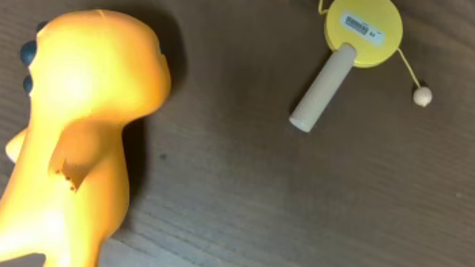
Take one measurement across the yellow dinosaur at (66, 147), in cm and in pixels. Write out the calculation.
Physical span ≈ 13.0 cm
Edges: (17, 256), (126, 17)
Span in the image = sqrt((126 - 17)^2 + (256 - 17)^2) = 263 px
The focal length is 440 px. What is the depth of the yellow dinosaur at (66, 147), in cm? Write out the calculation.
Distance from the camera = focal length * physical span / span in the image = 440 * 13.0 / 263 = 21.7 cm
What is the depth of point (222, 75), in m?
0.278
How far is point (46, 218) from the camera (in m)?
0.209
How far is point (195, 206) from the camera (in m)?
0.275
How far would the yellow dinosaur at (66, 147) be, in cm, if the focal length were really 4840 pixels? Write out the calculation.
Distance from the camera = focal length * physical span / span in the image = 4840 * 13.0 / 263 = 239.2 cm
